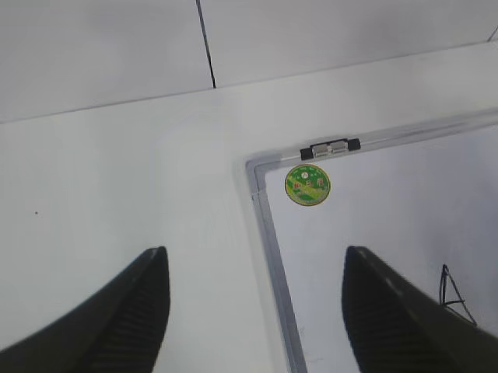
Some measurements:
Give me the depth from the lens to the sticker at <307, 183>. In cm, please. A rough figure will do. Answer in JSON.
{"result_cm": 45}
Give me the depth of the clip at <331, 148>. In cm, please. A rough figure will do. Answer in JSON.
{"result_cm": 47}
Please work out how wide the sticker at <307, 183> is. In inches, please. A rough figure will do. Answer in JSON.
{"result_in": 2}
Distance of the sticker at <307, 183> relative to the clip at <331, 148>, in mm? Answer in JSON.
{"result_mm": 55}
